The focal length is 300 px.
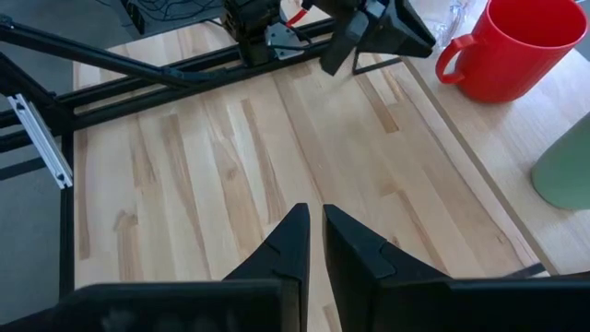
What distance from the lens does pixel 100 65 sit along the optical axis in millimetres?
446

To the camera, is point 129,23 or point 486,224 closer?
point 486,224

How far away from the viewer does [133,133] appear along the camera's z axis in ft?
1.743

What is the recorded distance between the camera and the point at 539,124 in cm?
32.7

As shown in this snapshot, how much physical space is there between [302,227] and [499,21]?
363 millimetres

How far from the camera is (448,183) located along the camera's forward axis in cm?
46.1

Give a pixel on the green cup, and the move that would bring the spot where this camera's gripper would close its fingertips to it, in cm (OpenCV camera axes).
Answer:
(566, 166), offset (22.1, -1.8, 14.2)

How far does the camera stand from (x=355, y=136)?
0.506 m

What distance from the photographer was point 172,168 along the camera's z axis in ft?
1.631

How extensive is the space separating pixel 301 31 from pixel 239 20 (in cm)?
16.2

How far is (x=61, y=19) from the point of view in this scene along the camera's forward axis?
6.027 ft

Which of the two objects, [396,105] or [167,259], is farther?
[396,105]

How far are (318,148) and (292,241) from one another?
0.428 m

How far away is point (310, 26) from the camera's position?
59.8 centimetres

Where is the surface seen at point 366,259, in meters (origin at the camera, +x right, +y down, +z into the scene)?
(0.016, 0.021, 0.067)

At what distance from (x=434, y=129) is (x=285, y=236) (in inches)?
19.50

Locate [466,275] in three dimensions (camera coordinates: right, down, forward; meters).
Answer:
(0.234, 0.148, 0.402)

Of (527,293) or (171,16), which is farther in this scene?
(171,16)
